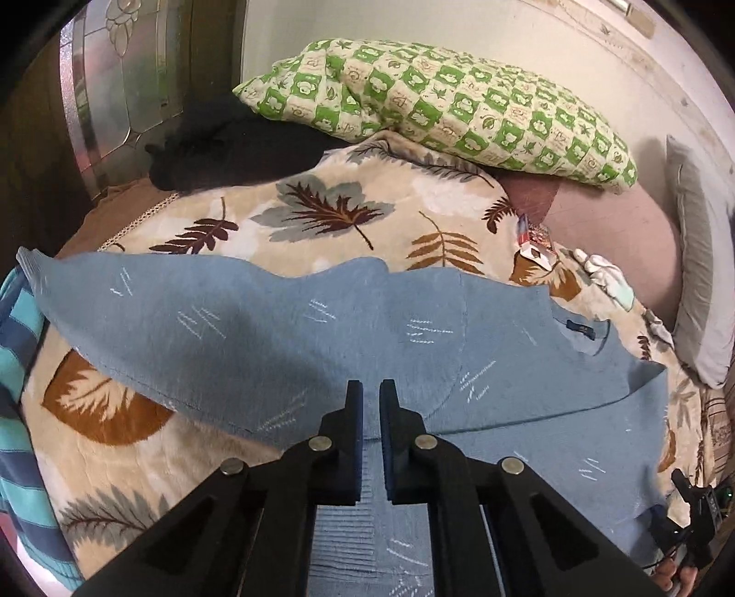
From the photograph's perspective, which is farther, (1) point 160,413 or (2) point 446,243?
(2) point 446,243

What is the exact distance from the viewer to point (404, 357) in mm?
223

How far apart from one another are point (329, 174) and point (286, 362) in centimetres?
25.9

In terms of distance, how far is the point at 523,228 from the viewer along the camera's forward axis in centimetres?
40.4

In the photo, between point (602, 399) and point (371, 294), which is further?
point (602, 399)

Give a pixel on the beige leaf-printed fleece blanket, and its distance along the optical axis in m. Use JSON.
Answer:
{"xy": [322, 216], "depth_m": 0.316}

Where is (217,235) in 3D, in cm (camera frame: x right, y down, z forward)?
(-16.6, -8.9, 27.4)

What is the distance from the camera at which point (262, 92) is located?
0.274 metres

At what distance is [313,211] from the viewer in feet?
1.055

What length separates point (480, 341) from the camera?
10.14 inches

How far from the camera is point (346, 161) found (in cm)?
35.4

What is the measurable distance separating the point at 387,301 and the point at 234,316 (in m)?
0.126

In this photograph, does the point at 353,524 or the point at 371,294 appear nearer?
the point at 353,524

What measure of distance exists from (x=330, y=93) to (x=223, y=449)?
426mm

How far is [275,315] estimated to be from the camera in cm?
22.0

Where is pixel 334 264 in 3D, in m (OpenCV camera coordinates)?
(-0.032, -0.052, 0.279)

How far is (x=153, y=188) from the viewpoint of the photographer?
294 mm

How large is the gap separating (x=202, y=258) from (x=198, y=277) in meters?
0.024
